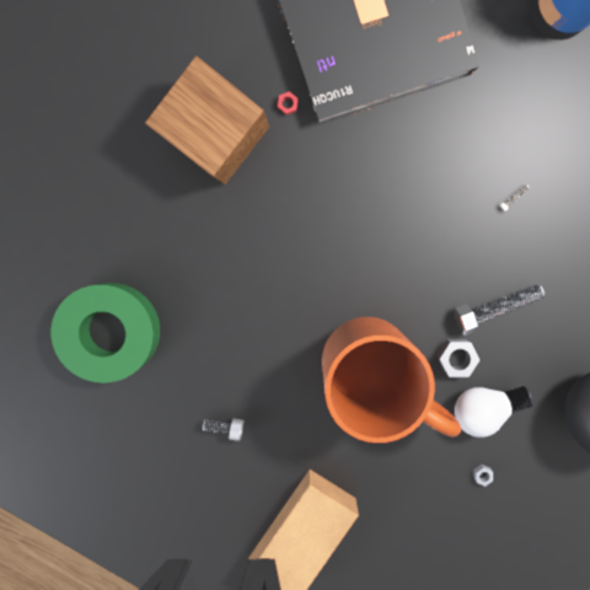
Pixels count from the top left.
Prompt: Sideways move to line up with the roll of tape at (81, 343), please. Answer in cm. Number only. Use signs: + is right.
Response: -15.7

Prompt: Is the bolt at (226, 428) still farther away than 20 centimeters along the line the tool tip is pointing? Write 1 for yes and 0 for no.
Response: 1

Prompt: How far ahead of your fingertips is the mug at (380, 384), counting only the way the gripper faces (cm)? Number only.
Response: 28.4

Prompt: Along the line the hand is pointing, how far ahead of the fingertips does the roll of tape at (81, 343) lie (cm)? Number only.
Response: 25.6

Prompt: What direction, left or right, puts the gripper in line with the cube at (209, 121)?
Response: left

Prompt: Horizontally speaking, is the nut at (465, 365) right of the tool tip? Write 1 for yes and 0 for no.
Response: 1

